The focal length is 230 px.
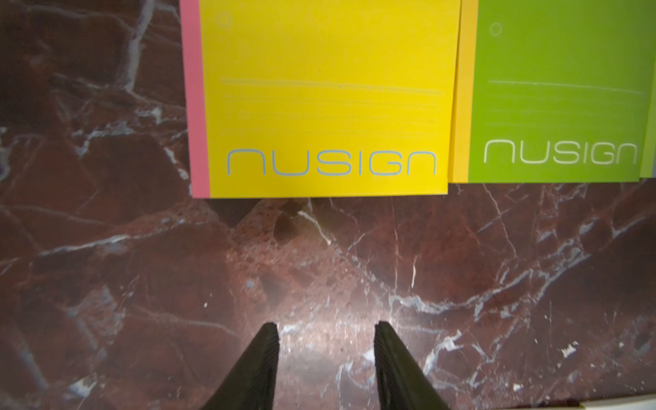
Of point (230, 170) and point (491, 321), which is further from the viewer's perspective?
point (491, 321)

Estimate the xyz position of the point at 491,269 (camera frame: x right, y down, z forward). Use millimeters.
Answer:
(114, 42, 159)

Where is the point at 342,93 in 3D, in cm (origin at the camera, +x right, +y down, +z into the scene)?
(0.9, -5.7, 12.6)

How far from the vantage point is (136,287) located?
126 millimetres

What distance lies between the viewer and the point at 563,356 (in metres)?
0.18

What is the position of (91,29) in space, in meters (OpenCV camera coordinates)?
(-0.114, -0.079, 0.111)

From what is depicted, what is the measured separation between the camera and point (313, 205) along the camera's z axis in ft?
0.45

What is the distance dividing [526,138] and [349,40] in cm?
12.1

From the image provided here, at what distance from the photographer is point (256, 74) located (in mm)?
119

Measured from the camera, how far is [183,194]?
0.12 metres

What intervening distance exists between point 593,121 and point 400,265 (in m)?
0.15

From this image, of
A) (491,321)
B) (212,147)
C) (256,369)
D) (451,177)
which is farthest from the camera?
(491,321)

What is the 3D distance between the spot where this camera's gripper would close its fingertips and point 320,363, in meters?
0.07

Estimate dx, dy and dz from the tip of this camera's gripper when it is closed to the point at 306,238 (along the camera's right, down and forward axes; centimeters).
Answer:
(-1.2, -3.1, 4.2)

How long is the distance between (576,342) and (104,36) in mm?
357

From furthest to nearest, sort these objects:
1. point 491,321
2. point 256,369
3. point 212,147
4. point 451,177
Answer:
1. point 491,321
2. point 451,177
3. point 212,147
4. point 256,369

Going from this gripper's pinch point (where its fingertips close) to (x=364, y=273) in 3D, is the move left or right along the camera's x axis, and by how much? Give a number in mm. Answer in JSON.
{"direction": "right", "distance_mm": 24}

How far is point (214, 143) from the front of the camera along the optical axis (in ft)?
0.39

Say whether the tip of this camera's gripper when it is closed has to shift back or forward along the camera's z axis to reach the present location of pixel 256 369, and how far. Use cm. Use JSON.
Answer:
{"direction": "back", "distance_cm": 2.6}

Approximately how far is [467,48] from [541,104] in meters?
0.06

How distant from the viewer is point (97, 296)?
0.12 metres

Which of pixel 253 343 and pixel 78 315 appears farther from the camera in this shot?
pixel 78 315

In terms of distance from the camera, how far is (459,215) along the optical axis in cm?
15.1

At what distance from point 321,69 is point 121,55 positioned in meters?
0.10

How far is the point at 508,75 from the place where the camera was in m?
0.14

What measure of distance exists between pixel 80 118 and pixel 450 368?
263mm

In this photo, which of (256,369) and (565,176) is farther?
(565,176)
